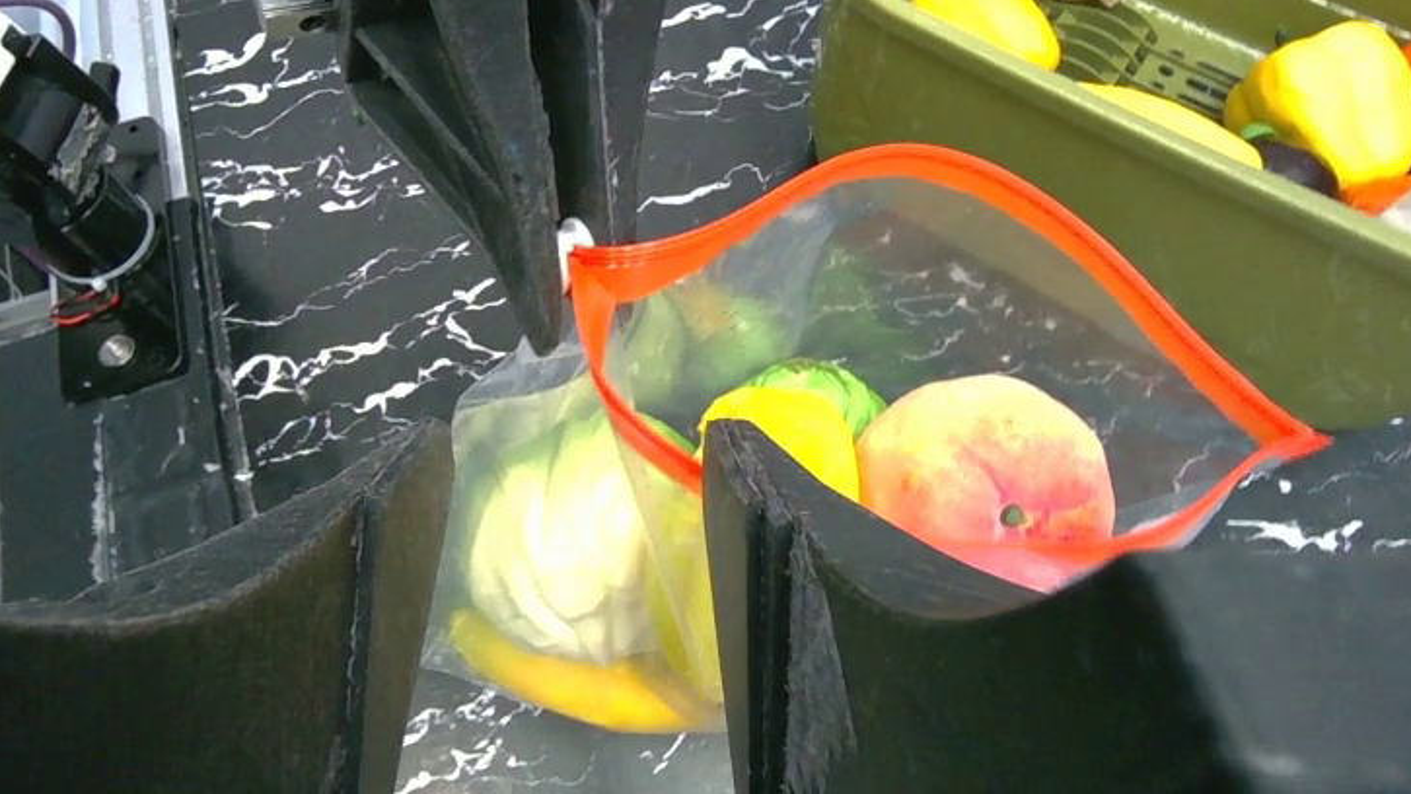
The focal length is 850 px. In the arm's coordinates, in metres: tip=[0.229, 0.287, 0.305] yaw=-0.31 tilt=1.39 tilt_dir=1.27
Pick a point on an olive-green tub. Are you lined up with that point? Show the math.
Olive-green tub: at (1304, 287)
Spot straight below the gripper: (623, 666)
Error right in the picture ≈ 0.287 m
Error up in the picture ≈ 0.121 m
Picture right, in the arm's axes = (cos(yaw), sin(yaw)) = (cos(-0.31), sin(-0.31)) = (0.952, -0.305)
Picture up, in the arm's axes = (-sin(yaw), cos(yaw)) = (0.305, 0.952)
Move = error right · picture right + error up · picture up = 0.287 · (0.952, -0.305) + 0.121 · (0.305, 0.952) = (0.310, 0.028) m
Target = tip + move = (0.229, 0.287) + (0.310, 0.028) = (0.539, 0.315) m
Length of the move = √(0.310² + 0.028²) = 0.311 m
Lined up (within 0.02 m)? 0.311 ≥ 0.02, so no
